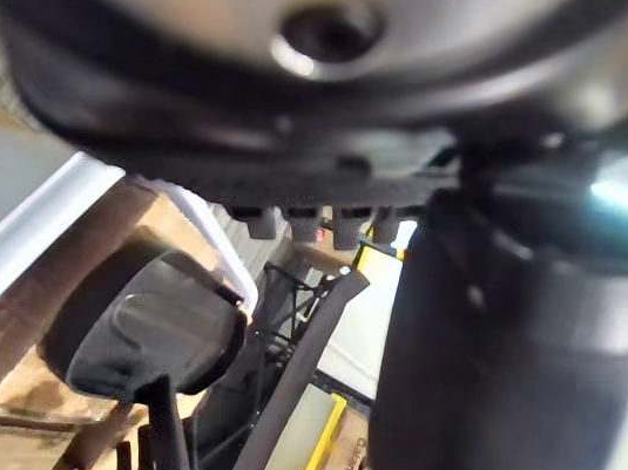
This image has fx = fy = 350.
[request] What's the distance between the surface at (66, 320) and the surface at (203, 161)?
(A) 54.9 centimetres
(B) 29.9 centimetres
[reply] B
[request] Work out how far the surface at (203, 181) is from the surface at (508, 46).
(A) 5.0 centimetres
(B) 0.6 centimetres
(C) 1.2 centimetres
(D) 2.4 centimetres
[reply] A
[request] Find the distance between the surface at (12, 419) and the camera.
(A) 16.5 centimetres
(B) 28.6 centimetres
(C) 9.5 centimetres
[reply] B
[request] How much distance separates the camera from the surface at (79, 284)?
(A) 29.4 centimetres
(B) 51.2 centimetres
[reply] A
